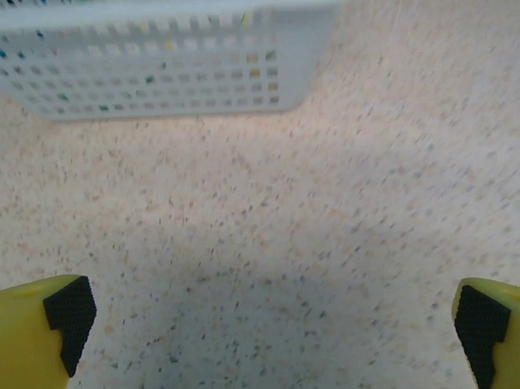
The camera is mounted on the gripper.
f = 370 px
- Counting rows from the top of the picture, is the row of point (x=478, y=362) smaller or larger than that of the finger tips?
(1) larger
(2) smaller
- 1
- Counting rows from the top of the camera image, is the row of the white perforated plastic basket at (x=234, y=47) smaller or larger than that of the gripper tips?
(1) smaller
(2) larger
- 1
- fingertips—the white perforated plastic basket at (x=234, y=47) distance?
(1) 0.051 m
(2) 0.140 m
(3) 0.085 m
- 2
